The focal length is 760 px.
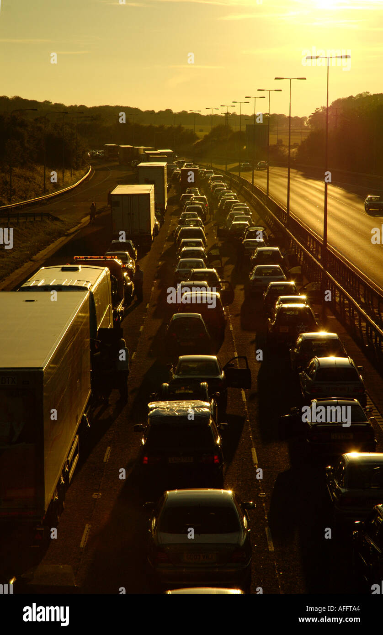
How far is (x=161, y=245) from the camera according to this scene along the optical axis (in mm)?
53188

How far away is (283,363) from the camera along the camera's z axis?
2411 centimetres

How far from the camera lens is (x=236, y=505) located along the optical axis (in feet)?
33.2

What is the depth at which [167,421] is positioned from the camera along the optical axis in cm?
1304

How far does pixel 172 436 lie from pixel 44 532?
3066 mm

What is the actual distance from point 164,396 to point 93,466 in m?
2.40

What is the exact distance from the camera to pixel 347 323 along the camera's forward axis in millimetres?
29109

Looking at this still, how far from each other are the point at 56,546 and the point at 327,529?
428cm

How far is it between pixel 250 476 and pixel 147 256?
34.4 metres

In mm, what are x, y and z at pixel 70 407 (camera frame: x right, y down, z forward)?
(-2129, 1581, 13383)

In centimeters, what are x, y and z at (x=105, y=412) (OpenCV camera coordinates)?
(-214, 238, 1900)

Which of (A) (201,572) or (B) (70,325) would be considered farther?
(B) (70,325)

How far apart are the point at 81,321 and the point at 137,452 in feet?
9.87

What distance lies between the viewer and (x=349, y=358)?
19.2 metres

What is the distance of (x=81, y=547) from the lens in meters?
11.7

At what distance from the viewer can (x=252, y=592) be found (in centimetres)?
1009

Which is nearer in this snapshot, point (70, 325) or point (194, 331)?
point (70, 325)

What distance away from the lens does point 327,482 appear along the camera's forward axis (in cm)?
1306

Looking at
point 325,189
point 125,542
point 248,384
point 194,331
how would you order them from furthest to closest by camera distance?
point 325,189 > point 194,331 > point 248,384 > point 125,542

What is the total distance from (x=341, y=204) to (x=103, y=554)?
68014 mm

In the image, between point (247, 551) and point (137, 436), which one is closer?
point (247, 551)

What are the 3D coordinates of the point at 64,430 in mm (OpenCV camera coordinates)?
(-2079, 1840, 12414)

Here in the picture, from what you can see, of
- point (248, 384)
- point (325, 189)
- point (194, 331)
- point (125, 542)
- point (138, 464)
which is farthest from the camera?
point (325, 189)
